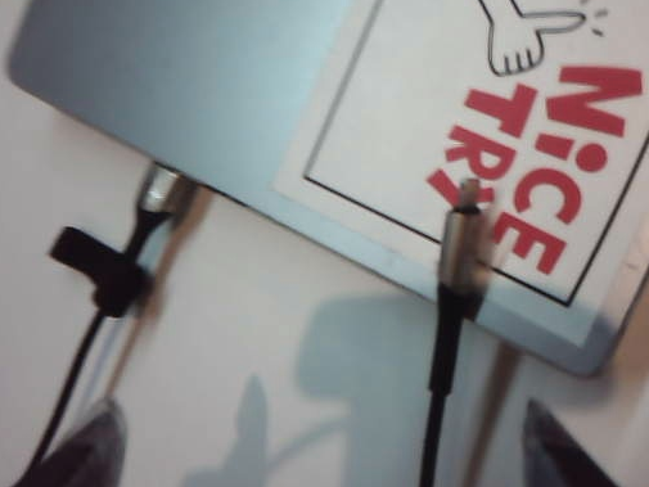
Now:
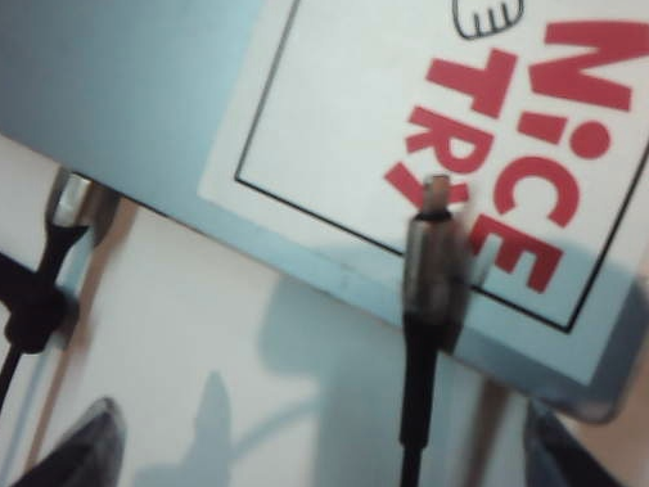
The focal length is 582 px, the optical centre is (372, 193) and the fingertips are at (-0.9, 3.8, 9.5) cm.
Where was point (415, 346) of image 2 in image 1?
[446, 311]
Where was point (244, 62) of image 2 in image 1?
[317, 86]
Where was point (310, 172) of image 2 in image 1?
[367, 174]
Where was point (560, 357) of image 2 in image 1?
[561, 325]
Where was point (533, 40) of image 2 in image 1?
[550, 79]
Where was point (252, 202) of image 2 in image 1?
[318, 196]
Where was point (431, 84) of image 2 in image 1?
[468, 108]
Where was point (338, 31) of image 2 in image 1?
[395, 65]
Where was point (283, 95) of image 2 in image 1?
[347, 113]
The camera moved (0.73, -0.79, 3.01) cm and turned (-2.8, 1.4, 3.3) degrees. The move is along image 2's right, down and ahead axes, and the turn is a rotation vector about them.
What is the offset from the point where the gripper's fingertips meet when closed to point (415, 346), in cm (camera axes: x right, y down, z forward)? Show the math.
Match in image 1: (446, 311)
Lens distortion: small
Corrected for the turn = (446, 311) rotated by (2.8, -1.4, -3.3) degrees = (437, 277)
Shift in y = 277 - 346 = -69 px
Pixels from centre = 277 - 193 = 84 px
Depth = (focal length × move down - pixels from centre × move ahead) / shift = (582 × (-0.79) - 84 × 3.01) / (-69) = (-459.78 - 252.84) / (-69) = -712.62 / (-69) = 10.3 cm
Right of the camera = (x - centre x) × depth / focal length = (415 - 372) × 10.3 / 582 = 0.8 cm
Down from the camera = (y - centre y) × depth / focal length = (346 - 193) × 10.3 / 582 = 2.7 cm
Offset = (right, down, depth) - fingertips = (0.8, 2.7, 10.3) - (-0.9, 3.8, 9.5) = (1.7, -1.1, 0.8) cm
Between the fingers? maybe
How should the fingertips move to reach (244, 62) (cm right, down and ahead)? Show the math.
Match in image 1: (317, 86)
Lens distortion: small
Corrected for the turn = (317, 86) rotated by (2.8, -1.4, -3.3) degrees = (295, 60)
Shift in x = 295 - 244 = 51 px
Pixels from centre = 295 - 372 = -77 px
Depth = (focal length × move right - pixels from centre × move ahead) / shift = (582 × 0.73 - (-77) × 3.01) / 51 = (424.86 - (-231.77)) / 51 = 656.63 / 51 = 12.9 cm
Right of the camera = (x - centre x) × depth / focal length = (244 - 372) × 12.9 / 582 = -2.8 cm
Down from the camera = (y - centre y) × depth / focal length = (62 - 193) × 12.9 / 582 = -2.9 cm
Offset = (right, down, depth) - fingertips = (-2.8, -2.9, 12.9) - (-0.9, 3.8, 9.5) = (-1.9, -6.7, 3.4) cm
Between the fingers? no
